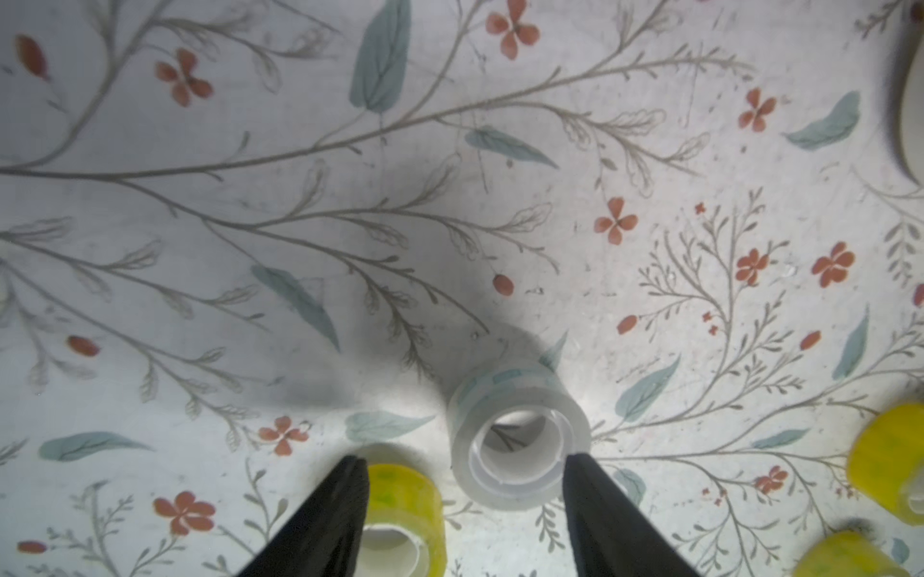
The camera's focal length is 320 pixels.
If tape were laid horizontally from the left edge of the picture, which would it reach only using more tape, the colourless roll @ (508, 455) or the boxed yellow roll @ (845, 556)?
The boxed yellow roll.
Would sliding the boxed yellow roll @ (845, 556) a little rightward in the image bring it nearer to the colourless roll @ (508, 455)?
No.
